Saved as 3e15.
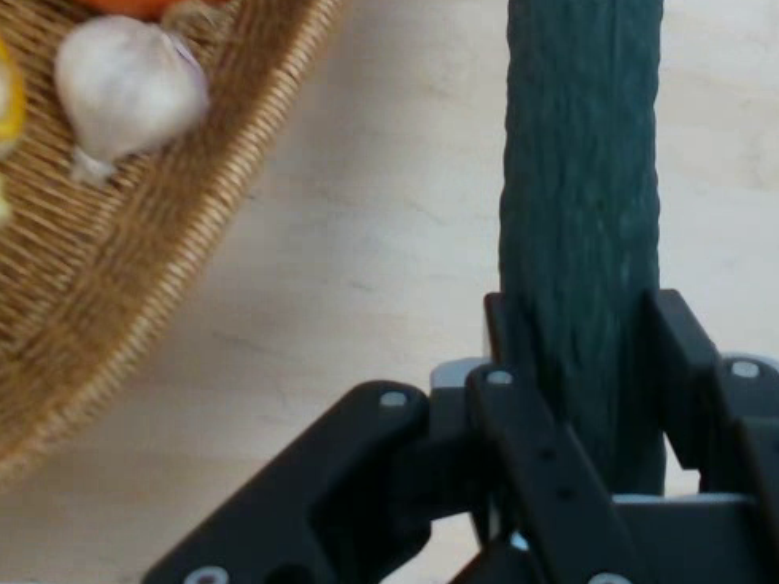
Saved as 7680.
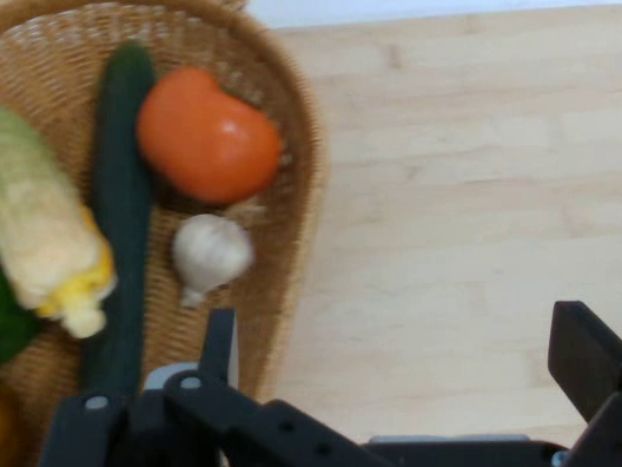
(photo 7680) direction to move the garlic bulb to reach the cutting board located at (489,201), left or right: right
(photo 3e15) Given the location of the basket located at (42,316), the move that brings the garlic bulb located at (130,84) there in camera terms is 3.7 centimeters left, 7.6 centimeters down and 2.3 centimeters forward.
